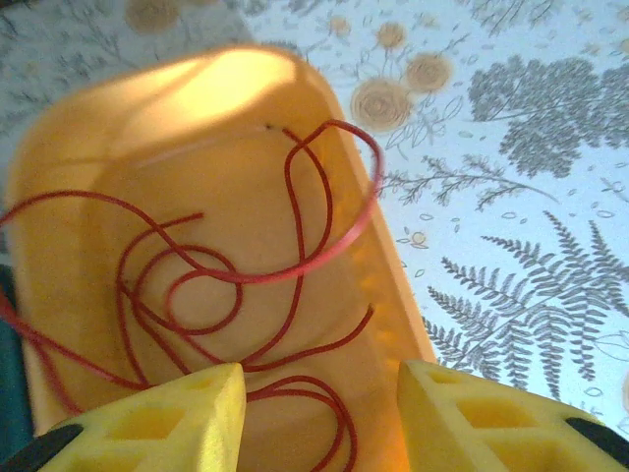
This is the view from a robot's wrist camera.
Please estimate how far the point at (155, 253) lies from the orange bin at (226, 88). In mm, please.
106 millimetres.
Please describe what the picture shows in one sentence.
The picture shows red cords lying in an orange container on a surface with a botanical print, with two yellow gripper fingers in the foreground.
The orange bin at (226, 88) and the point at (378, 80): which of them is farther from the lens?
The point at (378, 80).
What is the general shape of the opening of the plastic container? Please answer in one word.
Rectangular
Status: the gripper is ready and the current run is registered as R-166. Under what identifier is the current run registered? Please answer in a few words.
R-166
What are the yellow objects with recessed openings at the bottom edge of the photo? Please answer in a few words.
The gripper's fingers
